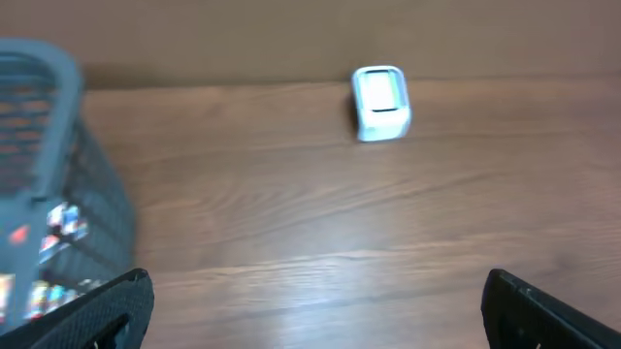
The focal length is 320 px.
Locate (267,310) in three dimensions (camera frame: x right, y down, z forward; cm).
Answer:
(-6.6, 20.0, 46.4)

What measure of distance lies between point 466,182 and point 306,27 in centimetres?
42.1

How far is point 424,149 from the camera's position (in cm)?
63.2

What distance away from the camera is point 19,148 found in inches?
15.59

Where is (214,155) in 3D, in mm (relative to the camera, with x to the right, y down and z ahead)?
(-178, -36, 578)

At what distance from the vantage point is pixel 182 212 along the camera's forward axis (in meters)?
0.52

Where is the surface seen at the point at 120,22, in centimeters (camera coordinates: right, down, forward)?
(-31.8, -25.4, 51.8)

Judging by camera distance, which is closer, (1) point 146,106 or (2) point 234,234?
(2) point 234,234

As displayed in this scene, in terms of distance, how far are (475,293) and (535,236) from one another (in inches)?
23.66

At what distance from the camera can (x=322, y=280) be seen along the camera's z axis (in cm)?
49.3

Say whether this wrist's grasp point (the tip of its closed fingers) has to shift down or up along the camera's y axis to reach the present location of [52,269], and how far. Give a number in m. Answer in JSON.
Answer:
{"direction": "down", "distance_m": 0.043}

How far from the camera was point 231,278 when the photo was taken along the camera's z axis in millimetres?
480

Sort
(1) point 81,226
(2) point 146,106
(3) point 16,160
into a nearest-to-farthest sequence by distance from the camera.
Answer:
(1) point 81,226, (3) point 16,160, (2) point 146,106

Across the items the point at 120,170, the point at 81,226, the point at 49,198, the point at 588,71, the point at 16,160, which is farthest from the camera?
the point at 588,71

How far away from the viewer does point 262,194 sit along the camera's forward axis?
1.806 ft

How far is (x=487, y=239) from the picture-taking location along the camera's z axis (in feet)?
1.81

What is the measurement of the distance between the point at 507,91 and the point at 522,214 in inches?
12.64

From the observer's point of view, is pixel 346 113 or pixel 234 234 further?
pixel 346 113

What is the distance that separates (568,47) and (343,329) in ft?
2.56

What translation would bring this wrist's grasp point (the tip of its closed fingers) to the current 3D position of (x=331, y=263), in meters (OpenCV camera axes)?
(0.032, 0.108, 0.411)

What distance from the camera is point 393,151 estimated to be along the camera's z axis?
2.039ft

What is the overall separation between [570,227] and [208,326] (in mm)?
655

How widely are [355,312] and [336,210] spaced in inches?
6.53

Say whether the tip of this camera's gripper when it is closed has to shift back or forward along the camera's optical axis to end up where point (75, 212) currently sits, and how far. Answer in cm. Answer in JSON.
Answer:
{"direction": "forward", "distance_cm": 20.4}

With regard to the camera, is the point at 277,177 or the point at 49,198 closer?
the point at 49,198

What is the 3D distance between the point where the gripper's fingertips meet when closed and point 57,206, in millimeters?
239

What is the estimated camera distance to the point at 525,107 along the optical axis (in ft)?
2.36
